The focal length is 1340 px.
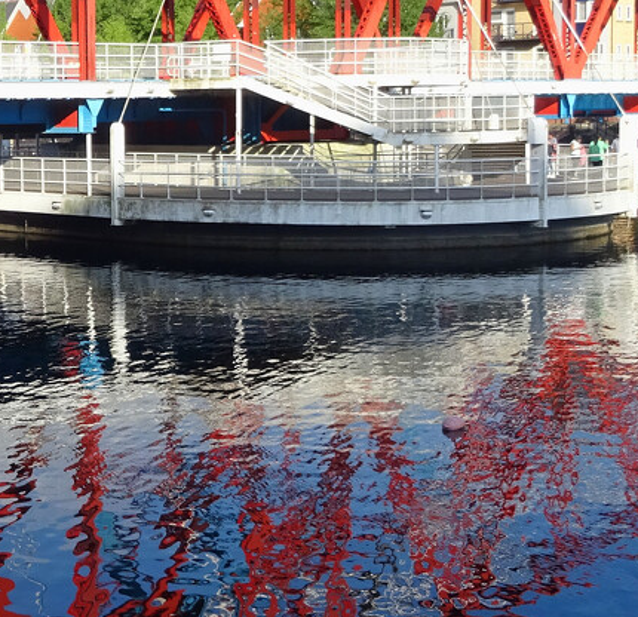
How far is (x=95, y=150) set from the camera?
59.6 m

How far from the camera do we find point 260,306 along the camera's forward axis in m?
36.3

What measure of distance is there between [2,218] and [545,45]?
84.3ft

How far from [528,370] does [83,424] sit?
985cm

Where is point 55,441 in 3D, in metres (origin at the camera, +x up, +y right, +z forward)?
(-2.29, -4.54, 22.99)

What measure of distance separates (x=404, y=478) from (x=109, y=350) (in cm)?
1194

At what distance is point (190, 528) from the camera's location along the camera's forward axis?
60.2ft

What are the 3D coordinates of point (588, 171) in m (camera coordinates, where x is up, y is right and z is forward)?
(4.95, 9.59, 48.97)

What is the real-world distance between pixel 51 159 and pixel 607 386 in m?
27.6

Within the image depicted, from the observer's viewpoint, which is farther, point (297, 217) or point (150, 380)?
point (297, 217)

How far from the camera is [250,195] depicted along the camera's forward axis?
44277 mm

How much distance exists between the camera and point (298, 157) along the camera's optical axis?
47.0 metres

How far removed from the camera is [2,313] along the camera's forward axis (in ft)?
118

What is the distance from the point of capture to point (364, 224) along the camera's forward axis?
43614mm

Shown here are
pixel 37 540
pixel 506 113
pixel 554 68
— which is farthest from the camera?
pixel 554 68

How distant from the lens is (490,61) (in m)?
54.9

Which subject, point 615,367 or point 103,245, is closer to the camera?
point 615,367

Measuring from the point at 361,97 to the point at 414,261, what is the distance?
7.11 meters

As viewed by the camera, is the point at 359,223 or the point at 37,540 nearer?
the point at 37,540

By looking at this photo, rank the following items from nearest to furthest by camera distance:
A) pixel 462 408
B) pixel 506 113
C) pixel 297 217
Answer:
pixel 462 408, pixel 297 217, pixel 506 113

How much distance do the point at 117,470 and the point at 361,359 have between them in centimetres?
960

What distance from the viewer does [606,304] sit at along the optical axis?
3727 centimetres

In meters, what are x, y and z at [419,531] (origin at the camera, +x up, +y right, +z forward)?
(-2.96, 1.31, 18.30)
